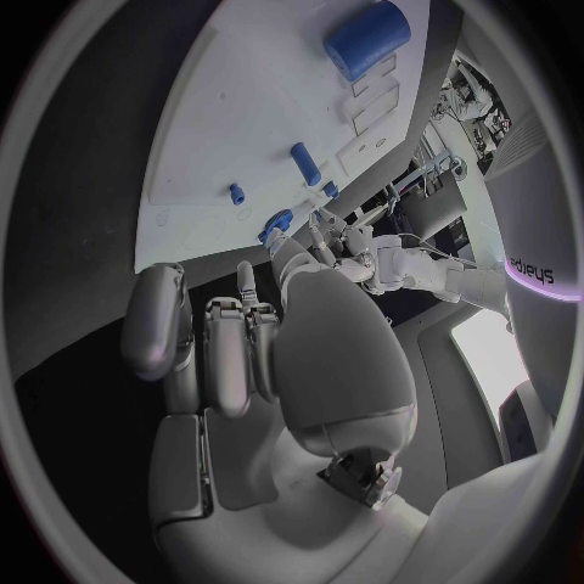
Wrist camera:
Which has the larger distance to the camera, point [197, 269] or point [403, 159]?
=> point [403, 159]
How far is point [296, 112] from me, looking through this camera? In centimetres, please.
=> 11.3
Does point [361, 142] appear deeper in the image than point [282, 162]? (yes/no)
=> Yes
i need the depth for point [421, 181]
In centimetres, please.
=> 105.9
